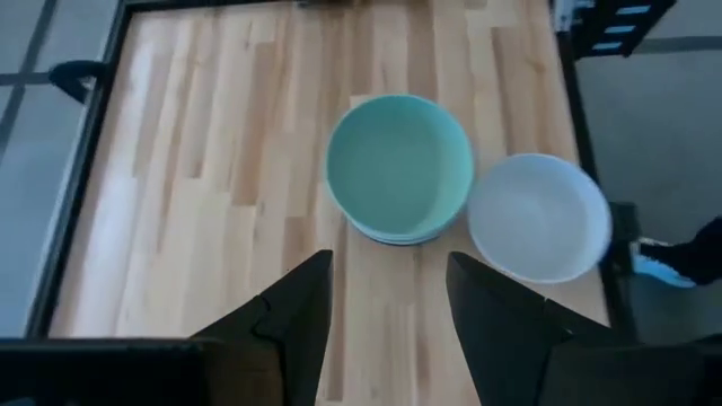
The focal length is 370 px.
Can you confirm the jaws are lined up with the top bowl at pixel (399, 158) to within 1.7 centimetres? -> nope
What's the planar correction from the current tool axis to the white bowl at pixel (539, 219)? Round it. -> 21 centimetres right and 12 centimetres down
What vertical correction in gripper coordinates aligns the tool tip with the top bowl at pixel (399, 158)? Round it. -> 3 centimetres down
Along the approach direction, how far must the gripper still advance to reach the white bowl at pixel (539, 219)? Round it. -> about 33 centimetres
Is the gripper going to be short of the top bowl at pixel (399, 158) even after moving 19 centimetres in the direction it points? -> yep
